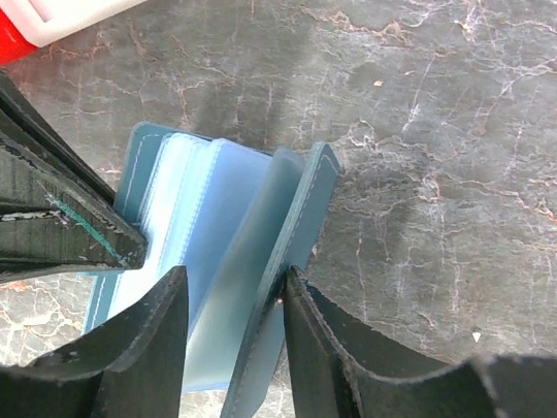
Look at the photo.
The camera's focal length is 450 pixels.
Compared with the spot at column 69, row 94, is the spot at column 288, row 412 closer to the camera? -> yes
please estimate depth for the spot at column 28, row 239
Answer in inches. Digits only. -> 5.6
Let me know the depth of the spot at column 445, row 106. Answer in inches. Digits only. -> 7.3
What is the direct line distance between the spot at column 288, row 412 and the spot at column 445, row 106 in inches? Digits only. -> 5.8
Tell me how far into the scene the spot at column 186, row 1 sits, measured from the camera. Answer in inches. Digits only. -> 8.7
